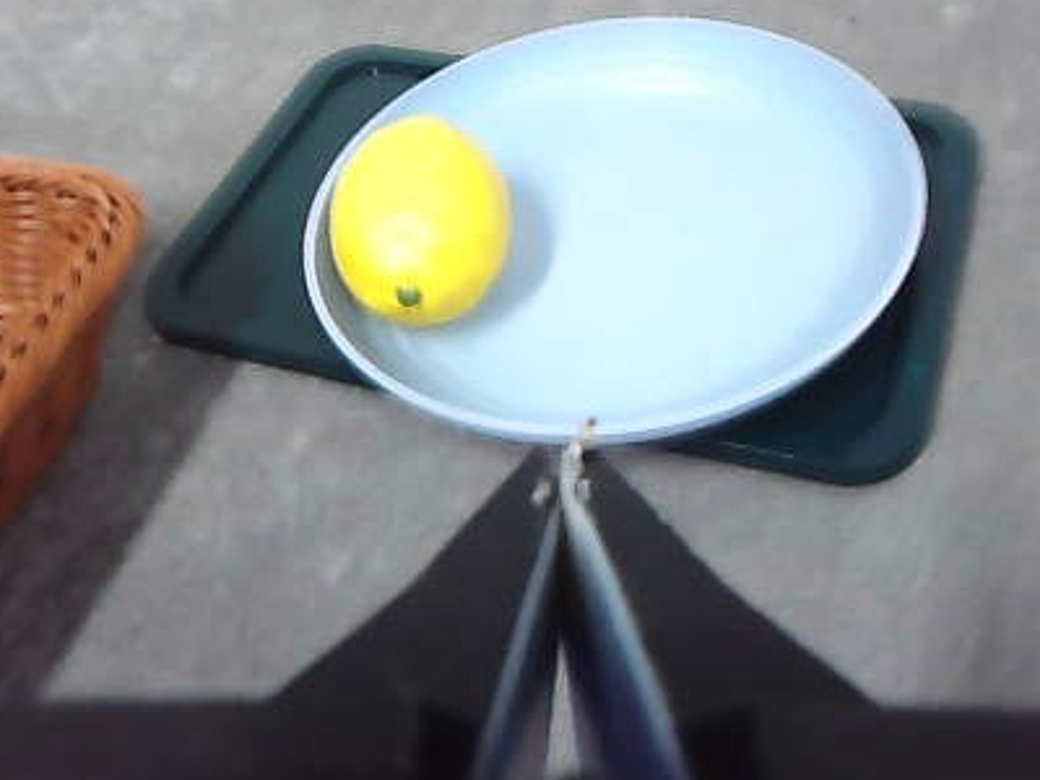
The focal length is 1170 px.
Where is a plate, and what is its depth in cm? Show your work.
Position in the image: (718, 188)
Edges: (305, 230), (921, 230)
Span in the image = 921 - 305 = 616 px
True span: about 19.3 cm
Depth = focal length * true span / span in the image = 1170 * 19.3 / 616 = 36.7 cm
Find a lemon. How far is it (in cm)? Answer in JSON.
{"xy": [419, 204], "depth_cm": 34.7}
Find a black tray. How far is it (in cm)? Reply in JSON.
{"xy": [227, 295], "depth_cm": 41.0}
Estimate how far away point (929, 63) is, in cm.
45.4
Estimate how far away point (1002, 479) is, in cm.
32.1
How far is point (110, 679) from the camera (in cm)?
31.7
